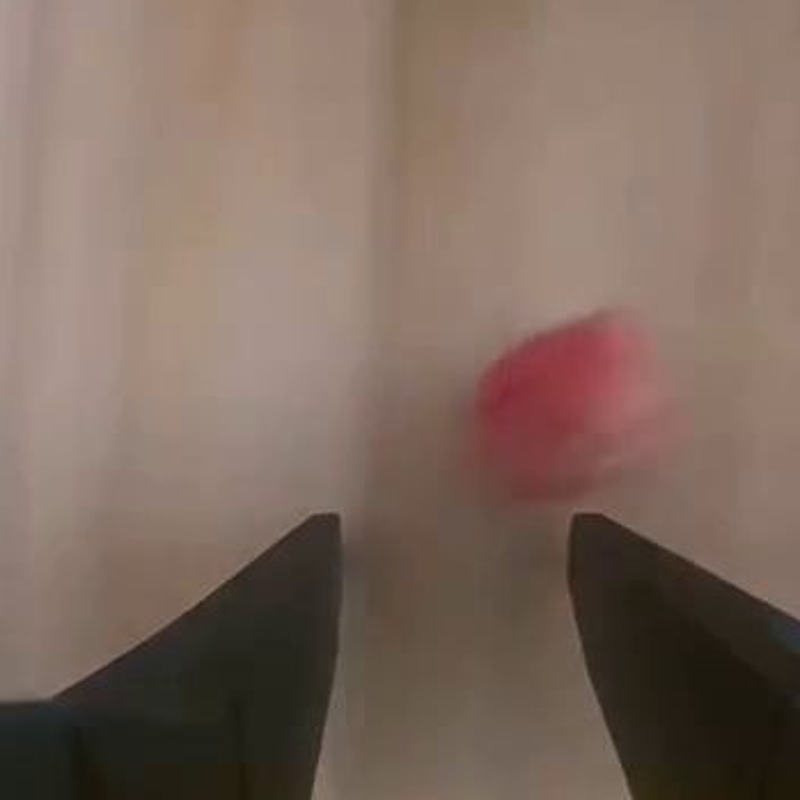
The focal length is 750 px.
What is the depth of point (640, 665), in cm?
8.3
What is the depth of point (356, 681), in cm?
11.5
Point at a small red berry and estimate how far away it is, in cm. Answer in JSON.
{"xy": [569, 406], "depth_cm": 12.0}
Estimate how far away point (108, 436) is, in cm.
11.6
